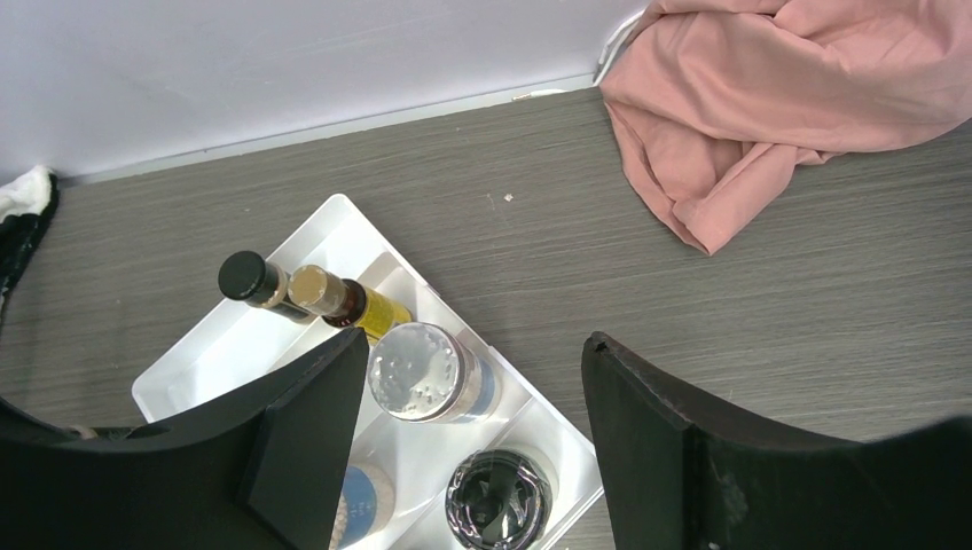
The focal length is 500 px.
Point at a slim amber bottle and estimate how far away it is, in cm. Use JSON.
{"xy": [332, 297], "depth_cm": 32.2}
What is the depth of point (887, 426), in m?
0.360
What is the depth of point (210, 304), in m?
0.509
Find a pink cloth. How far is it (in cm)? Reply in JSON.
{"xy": [754, 86], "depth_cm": 37.2}
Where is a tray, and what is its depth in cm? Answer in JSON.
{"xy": [244, 340], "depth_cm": 48.6}
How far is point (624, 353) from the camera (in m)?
0.120
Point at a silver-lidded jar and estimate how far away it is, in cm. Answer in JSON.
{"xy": [501, 493], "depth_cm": 29.1}
